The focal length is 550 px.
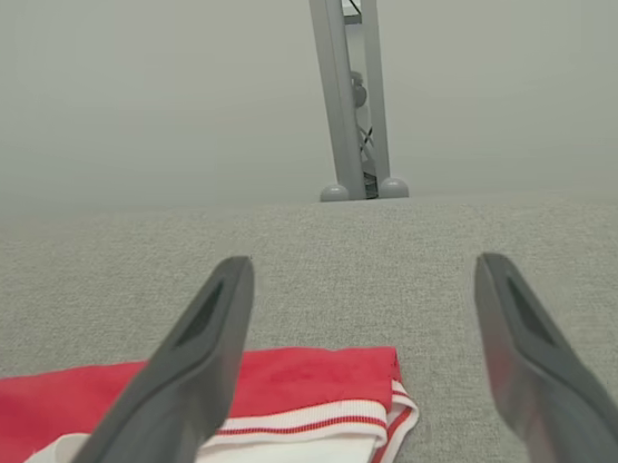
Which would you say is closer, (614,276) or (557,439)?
(557,439)

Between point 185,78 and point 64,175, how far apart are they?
23.0 centimetres

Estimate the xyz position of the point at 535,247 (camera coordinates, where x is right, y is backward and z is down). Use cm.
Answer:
(13.7, -32.4, 0.9)

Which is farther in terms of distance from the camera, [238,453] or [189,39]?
[189,39]

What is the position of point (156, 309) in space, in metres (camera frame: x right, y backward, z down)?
(-0.088, -0.331, 0.045)

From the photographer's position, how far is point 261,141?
713mm

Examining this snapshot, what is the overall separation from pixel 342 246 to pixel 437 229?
65 millimetres

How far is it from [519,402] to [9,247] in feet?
1.450

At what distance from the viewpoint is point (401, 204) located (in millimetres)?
407

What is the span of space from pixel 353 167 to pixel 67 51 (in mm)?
377

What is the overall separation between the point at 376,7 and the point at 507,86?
0.584 ft

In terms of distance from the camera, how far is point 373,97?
0.667 meters

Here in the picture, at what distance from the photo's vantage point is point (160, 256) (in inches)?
15.40

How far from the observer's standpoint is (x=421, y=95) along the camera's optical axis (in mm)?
655

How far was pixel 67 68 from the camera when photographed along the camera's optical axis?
27.63 inches

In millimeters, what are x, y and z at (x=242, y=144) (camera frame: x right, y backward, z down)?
(-85, -718, -114)

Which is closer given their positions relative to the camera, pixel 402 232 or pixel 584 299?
pixel 584 299

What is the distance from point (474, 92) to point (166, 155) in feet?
1.317

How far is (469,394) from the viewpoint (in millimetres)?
234

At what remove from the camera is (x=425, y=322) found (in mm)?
278

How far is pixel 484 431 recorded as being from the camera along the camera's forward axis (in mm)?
217

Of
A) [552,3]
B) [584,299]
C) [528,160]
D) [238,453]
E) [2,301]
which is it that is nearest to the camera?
[238,453]

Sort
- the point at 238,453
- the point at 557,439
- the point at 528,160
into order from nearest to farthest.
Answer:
the point at 557,439 → the point at 238,453 → the point at 528,160
